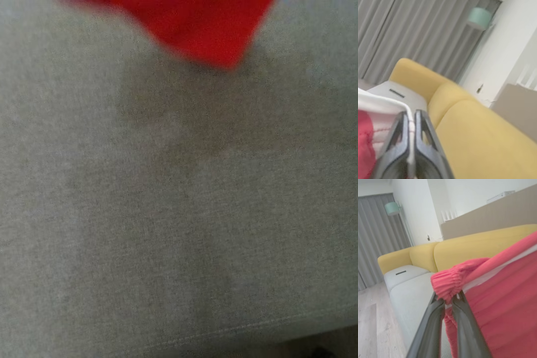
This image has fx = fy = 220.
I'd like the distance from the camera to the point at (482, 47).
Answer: approximately 3.16 m
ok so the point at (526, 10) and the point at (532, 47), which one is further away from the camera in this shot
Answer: the point at (526, 10)
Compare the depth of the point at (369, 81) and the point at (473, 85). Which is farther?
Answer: the point at (369, 81)
